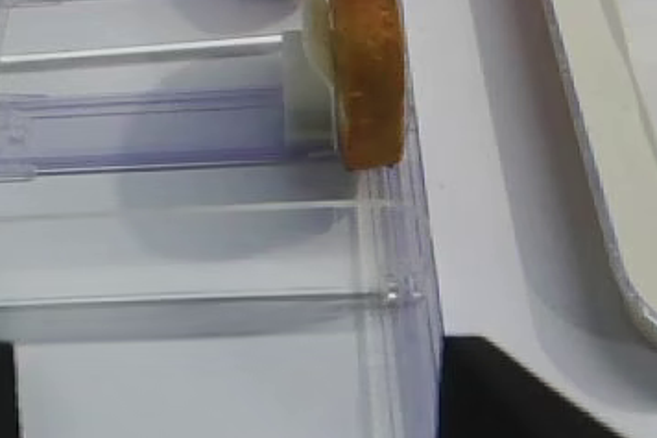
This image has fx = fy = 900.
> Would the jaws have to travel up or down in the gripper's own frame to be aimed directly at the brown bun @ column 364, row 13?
Move the gripper up.
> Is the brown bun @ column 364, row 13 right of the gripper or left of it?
Right, I think.
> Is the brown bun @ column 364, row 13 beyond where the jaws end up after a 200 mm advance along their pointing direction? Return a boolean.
false
